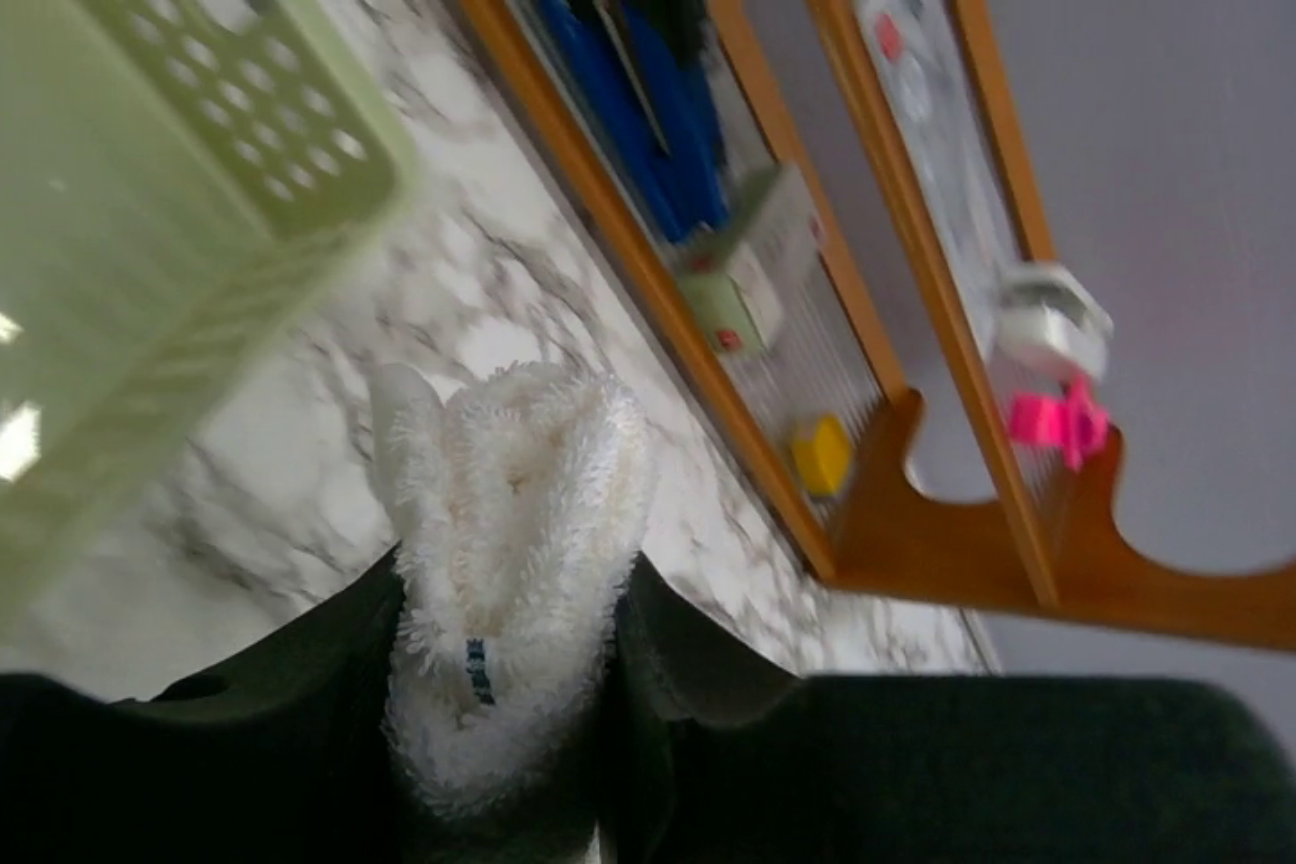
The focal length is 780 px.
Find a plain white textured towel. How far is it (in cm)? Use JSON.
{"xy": [510, 467], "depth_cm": 12.4}
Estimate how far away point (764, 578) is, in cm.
52.3
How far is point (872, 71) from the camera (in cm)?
27.7
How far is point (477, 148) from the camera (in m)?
0.356
